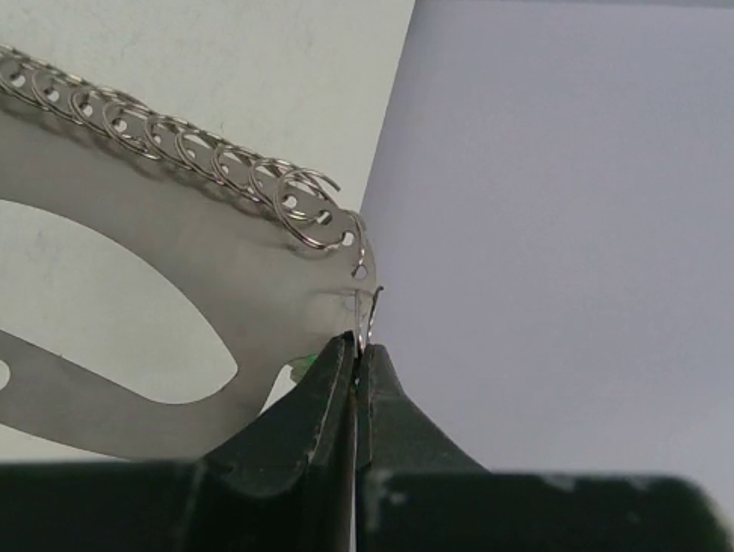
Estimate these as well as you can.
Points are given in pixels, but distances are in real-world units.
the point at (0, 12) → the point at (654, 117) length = 0.719 m
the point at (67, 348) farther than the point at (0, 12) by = 0.081 m
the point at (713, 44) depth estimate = 0.751 m
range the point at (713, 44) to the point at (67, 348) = 0.814 m
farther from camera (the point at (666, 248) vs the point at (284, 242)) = the point at (666, 248)
